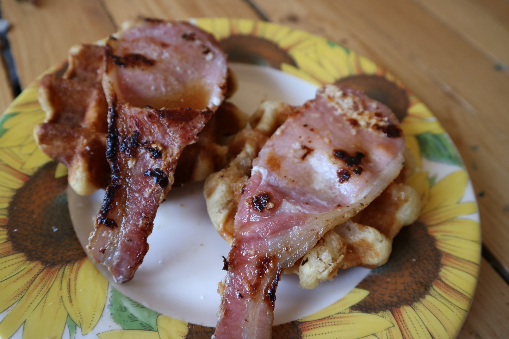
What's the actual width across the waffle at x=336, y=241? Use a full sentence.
The span of the waffle at x=336, y=241 from edge to edge is 8.8 centimeters.
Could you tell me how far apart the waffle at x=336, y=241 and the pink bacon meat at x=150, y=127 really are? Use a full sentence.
A straight line from the waffle at x=336, y=241 to the pink bacon meat at x=150, y=127 would be 10.7 centimeters long.
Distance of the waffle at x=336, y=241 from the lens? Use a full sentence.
From the lens, the waffle at x=336, y=241 is about 21.0 centimeters away.
